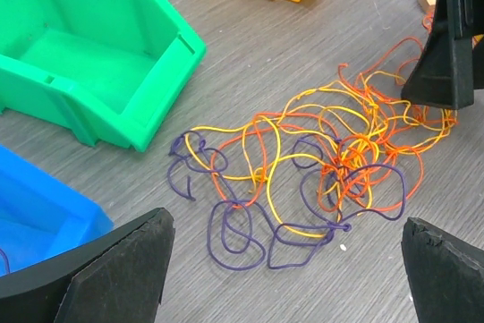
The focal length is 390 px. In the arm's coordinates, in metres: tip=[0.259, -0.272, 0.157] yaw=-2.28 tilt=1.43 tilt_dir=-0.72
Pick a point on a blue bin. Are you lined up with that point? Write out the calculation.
Blue bin: pixel (1, 217)
Where the gripper would land, going straight down: (275, 313)
Offset right in the image ≈ -0.202 m
Offset up in the image ≈ 0.061 m
Image right, in the arm's axes = (cos(yaw), sin(yaw)) = (cos(-2.28), sin(-2.28)) = (-0.651, -0.759)
Image up, in the arm's axes = (-sin(yaw), cos(yaw)) = (0.759, -0.651)
Move = offset right * image right + offset up * image up = -0.202 * (-0.651, -0.759) + 0.061 * (0.759, -0.651) = (0.178, 0.114) m
Goal = tip + move = (0.259, -0.272) + (0.178, 0.114) = (0.437, -0.158) m
Distance to move = sqrt(0.178^2 + 0.114^2) = 0.211 m
Lined up (within 0.02 m)? 0.211 >= 0.02, so no
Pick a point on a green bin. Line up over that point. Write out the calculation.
Green bin: pixel (62, 38)
Where the gripper would land, going straight down: (275, 313)
Offset right in the image ≈ -0.218 m
Offset up in the image ≈ 0.253 m
Image right, in the arm's axes = (cos(yaw), sin(yaw)) = (cos(-2.28), sin(-2.28)) = (-0.651, -0.759)
Image up, in the arm's axes = (-sin(yaw), cos(yaw)) = (0.759, -0.651)
Move = offset right * image right + offset up * image up = -0.218 * (-0.651, -0.759) + 0.253 * (0.759, -0.651) = (0.334, 0.001) m
Goal = tip + move = (0.259, -0.272) + (0.334, 0.001) = (0.593, -0.271) m
Distance to move = sqrt(0.334^2 + 0.001^2) = 0.334 m
Lined up before moving (within 0.02 m)? 0.334 >= 0.02, so no
